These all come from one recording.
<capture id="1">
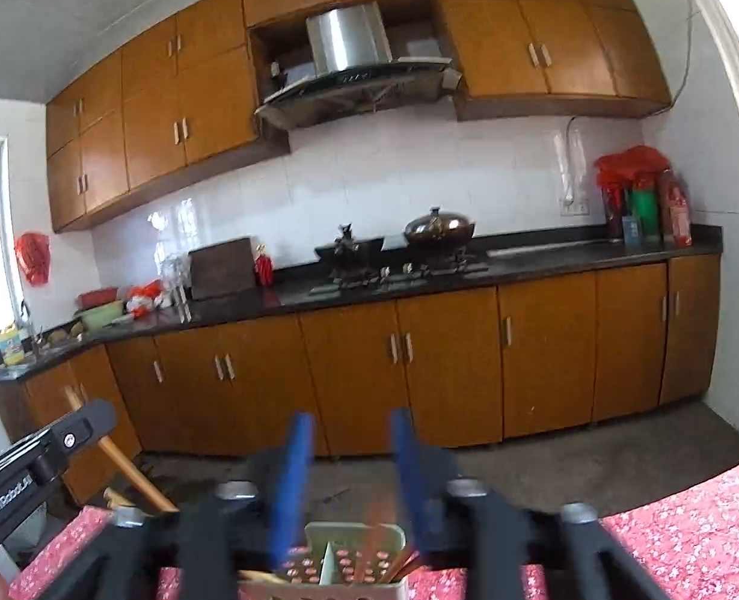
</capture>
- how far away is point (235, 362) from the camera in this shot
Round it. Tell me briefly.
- I'd say 1.5 m.
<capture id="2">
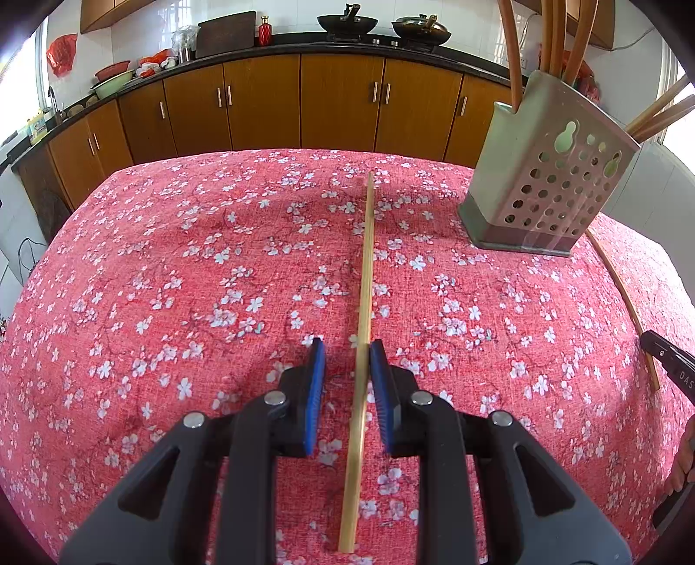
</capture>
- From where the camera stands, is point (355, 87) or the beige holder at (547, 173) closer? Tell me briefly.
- Looks like the beige holder at (547, 173).
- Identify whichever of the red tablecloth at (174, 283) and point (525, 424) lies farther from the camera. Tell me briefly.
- I think the red tablecloth at (174, 283).
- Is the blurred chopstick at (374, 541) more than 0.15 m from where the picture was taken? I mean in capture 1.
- yes
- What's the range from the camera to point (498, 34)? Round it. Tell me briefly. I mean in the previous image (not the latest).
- Around 1.3 m.
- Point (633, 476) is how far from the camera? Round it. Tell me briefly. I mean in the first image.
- 1.1 m.
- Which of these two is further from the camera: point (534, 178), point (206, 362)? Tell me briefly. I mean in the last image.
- Point (534, 178) sits farther back.
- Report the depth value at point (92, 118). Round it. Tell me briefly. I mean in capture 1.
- Close to 1.6 m.
